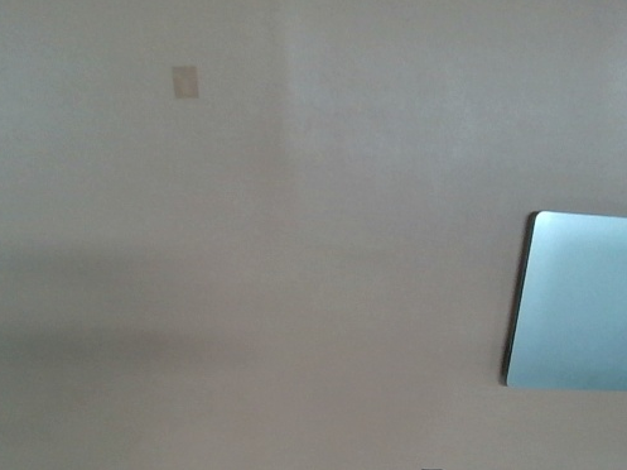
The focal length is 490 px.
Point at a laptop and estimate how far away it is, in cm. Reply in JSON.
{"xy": [612, 315], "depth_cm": 58.0}
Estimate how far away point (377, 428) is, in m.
0.591
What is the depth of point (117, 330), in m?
0.530
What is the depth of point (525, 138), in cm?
52.4
